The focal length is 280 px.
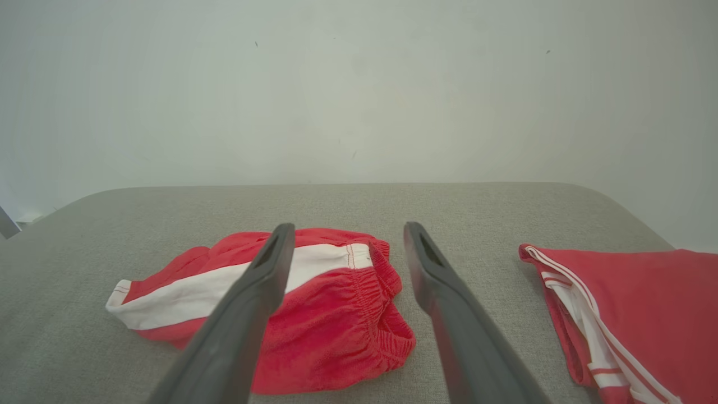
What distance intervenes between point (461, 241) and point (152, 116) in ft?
2.39

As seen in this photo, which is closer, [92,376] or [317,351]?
[317,351]

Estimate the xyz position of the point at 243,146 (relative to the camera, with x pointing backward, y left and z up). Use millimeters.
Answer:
(-649, 270, 128)

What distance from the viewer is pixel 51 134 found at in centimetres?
70.2

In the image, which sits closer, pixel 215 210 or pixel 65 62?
pixel 215 210

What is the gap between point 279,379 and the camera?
0.18 m

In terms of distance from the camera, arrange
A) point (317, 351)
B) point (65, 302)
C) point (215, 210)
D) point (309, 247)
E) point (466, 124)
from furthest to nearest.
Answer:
point (466, 124) → point (215, 210) → point (65, 302) → point (309, 247) → point (317, 351)

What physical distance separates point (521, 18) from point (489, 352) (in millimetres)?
583

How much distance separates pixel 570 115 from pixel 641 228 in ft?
0.89

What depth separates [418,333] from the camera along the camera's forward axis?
23.4 centimetres

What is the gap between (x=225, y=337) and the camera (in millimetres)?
62

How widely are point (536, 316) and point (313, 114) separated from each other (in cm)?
51.9

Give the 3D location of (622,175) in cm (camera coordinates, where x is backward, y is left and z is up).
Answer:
(-56.7, -56.2, 5.3)

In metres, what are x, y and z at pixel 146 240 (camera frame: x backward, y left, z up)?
(-0.364, 0.285, -0.054)

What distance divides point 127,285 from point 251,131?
0.43m

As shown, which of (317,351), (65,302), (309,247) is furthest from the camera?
(65,302)

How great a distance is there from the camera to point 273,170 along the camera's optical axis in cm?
67.2

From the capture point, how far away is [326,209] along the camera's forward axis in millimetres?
413

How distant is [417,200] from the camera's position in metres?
0.42

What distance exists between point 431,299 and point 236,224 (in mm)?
359

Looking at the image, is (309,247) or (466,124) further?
(466,124)

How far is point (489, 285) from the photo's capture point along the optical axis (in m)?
0.27

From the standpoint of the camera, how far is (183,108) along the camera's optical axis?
2.035 feet
